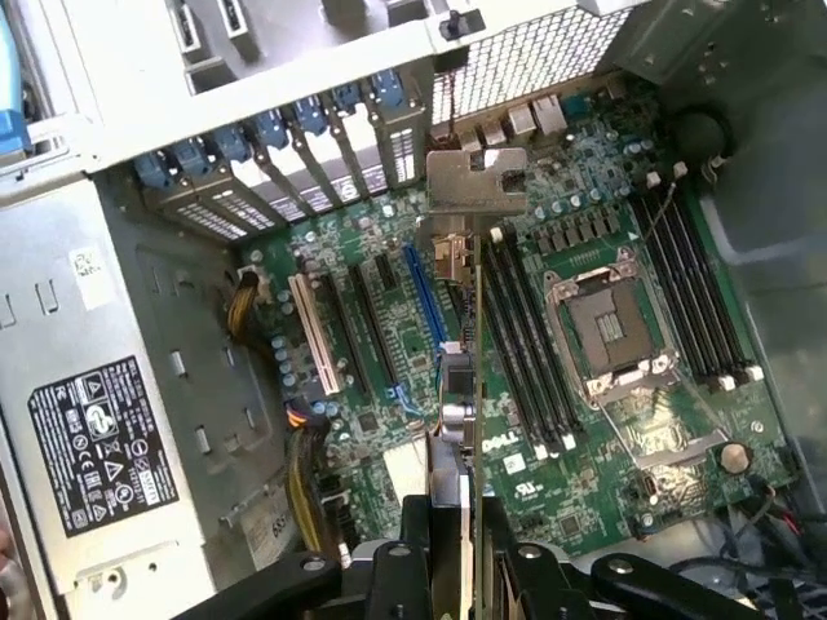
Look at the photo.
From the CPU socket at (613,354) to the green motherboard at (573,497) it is 10.3 cm.
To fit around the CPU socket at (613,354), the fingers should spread 7.6 cm.
